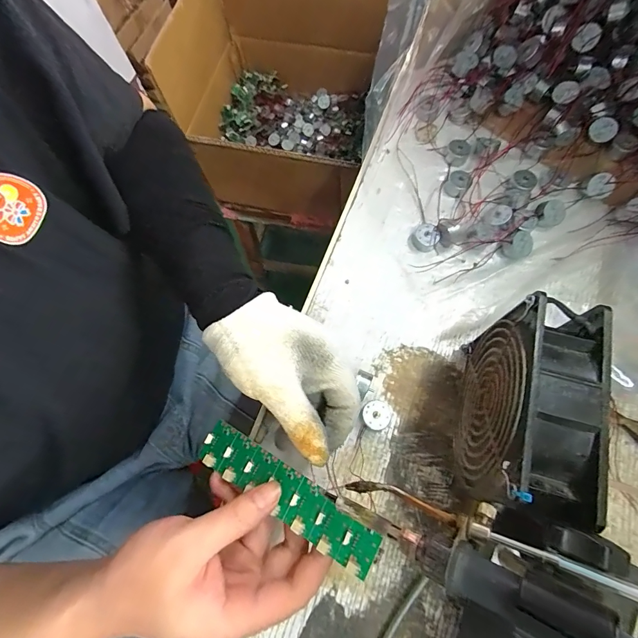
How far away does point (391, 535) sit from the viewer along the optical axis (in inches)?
7.36

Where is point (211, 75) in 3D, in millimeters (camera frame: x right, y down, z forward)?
(-211, -480, 714)

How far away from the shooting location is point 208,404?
431mm

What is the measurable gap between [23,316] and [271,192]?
0.511 m

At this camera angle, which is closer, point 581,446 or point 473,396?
point 581,446

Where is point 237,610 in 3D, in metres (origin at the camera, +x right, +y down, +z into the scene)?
(-0.045, 0.162, 0.201)

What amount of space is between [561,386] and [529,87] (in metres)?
0.353

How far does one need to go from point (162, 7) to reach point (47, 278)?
1.371 m

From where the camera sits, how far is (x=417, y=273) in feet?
1.130

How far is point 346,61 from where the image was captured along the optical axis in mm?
686

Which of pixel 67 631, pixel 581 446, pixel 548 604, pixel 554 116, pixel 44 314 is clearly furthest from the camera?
pixel 554 116

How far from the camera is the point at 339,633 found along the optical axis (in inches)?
10.16

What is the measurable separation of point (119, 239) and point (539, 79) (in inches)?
17.54

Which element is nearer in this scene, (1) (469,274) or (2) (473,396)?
(2) (473,396)

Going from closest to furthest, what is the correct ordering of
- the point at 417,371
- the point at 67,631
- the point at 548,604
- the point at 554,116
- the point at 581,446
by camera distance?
the point at 548,604
the point at 581,446
the point at 67,631
the point at 417,371
the point at 554,116

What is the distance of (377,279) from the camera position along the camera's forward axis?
0.344 metres

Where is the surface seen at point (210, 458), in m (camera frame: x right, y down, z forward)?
(-0.078, 0.101, 0.261)

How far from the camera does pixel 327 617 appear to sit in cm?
26.1

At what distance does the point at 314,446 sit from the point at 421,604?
15.2 centimetres

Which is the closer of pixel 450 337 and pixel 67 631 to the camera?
pixel 67 631

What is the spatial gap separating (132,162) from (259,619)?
1.071 ft

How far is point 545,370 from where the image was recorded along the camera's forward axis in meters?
0.197

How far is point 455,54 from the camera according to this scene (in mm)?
392
